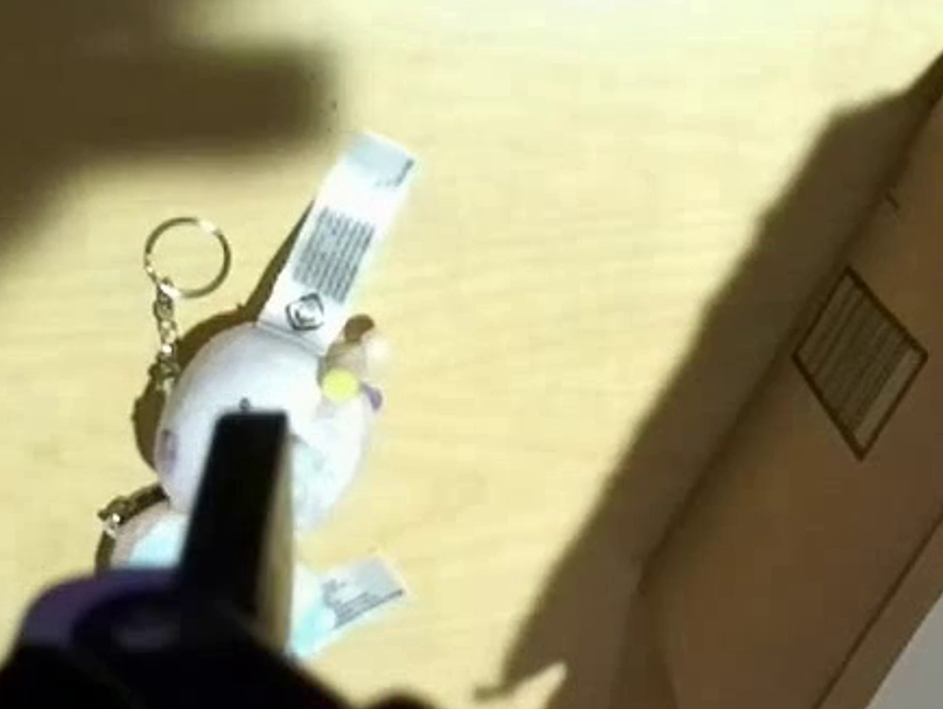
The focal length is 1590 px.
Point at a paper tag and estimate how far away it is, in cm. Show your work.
Pixel: (363, 192)
Endpoints: (294, 334), (385, 141)
Size in pixels = √((385 − 294)² + (334 − 141)²) = 213 px
True size ≈ 7.2 cm
Depth = focal length × true size ÷ size in pixels = 1590 × 7.2 ÷ 213 = 53.7 cm
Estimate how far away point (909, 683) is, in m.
0.407
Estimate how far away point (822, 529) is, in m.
0.485
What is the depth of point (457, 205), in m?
0.532
